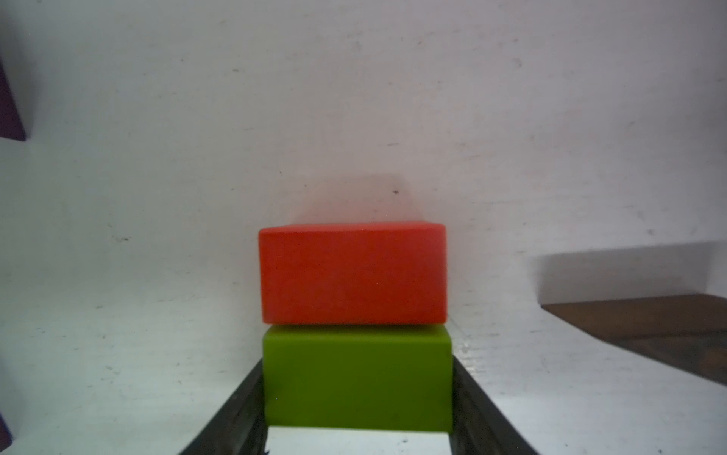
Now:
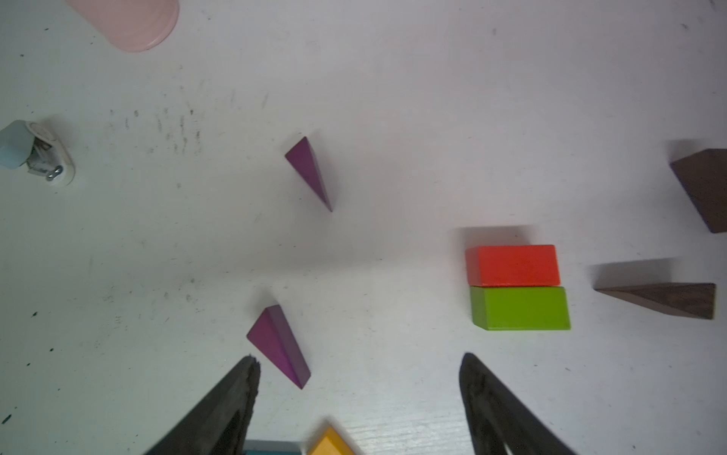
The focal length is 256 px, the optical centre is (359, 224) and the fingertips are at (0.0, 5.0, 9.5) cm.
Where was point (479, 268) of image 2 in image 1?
[264, 284]
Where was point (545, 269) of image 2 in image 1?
[415, 283]
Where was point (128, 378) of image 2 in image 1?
out of view
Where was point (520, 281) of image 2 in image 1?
[352, 311]
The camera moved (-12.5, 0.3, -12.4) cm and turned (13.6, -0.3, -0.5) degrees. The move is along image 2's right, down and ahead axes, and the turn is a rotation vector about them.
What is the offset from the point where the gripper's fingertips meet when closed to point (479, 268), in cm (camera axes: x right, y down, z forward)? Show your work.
Same point in image 1: (264, 284)
Lens distortion: small
With the camera's turn undone = (264, 284) rotated by (-13.6, 0.3, 0.5) degrees = (256, 352)
Shift in x = 256 - 479 = -223 px
Pixels from centre = 256 - 359 = -103 px
Depth = (focal length · move right - pixels from centre · move ahead) / shift = (256 · (-12.5) - (-103) · (-12.4)) / (-223) = (-3200 - 1277.2) / (-223) = -4477.2 / (-223) = 20.1 cm
Right of the camera ≈ 9.5 cm
Down from the camera ≈ 3.3 cm
From the fingertips = (right, down, depth) - fingertips = (9.5, 3.3, 20.1) - (0.0, 5.0, 9.5) = (9.5, -1.7, 10.6) cm
Would closing now pinch that exact spot? no
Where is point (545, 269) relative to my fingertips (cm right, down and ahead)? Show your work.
Same point in image 1: (415, 283)
Lens distortion: small
With the camera's turn undone = (415, 283) rotated by (-13.6, 0.3, 0.5) degrees = (421, 353)
Shift in x = 421 - 545 = -124 px
Pixels from centre = 421 - 359 = 62 px
Depth = (focal length · move right - pixels from centre · move ahead) / shift = (256 · (-12.5) - 62 · (-12.4)) / (-124) = (-3200 - (-768.8)) / (-124) = -2431.2 / (-124) = 19.6 cm
Right of the camera ≈ 14.3 cm
Down from the camera ≈ 3.3 cm
From the fingertips = (right, down, depth) - fingertips = (14.3, 3.3, 19.6) - (0.0, 5.0, 9.5) = (14.3, -1.7, 10.1) cm
Would closing now pinch that exact spot? no
